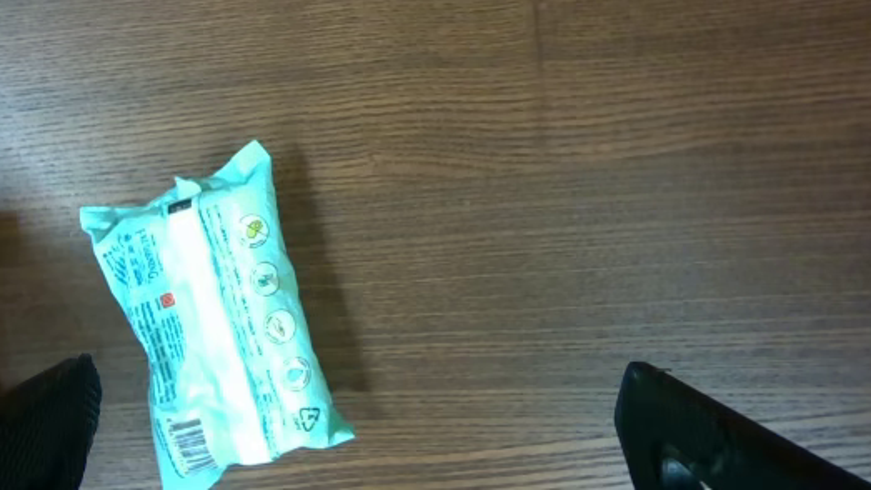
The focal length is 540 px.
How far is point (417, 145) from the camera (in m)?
0.23
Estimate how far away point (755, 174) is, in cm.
23.0
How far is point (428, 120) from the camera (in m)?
0.23
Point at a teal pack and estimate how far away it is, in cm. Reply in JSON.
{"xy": [190, 249], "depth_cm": 20.7}
